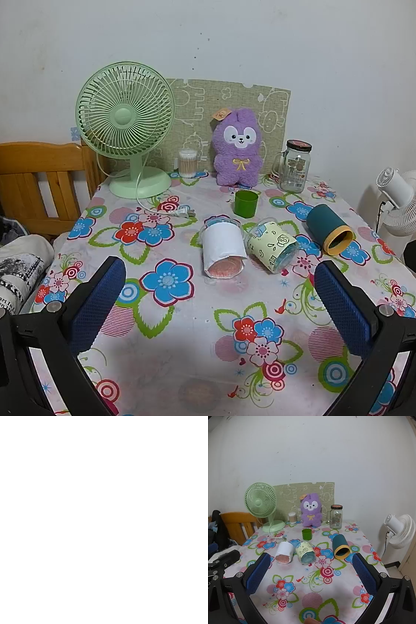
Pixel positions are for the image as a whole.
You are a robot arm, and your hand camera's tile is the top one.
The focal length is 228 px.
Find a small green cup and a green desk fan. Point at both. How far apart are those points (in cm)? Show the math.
Small green cup: at (245, 203), depth ≈ 49.5 cm
Green desk fan: at (127, 127), depth ≈ 42.6 cm
Offset across the image ≈ 29.2 cm
Depth offset = 49.5 − 42.6 = 6.9 cm
Straight-line distance = √(offset across the image² + depth offset²) = √(29.2² + 6.9²) = 30.0 cm
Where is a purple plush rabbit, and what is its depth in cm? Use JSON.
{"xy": [237, 148], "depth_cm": 60.9}
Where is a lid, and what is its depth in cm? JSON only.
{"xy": [299, 146], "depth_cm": 57.8}
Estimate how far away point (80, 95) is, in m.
0.383
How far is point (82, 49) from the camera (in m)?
0.485
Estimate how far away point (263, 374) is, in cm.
20.6
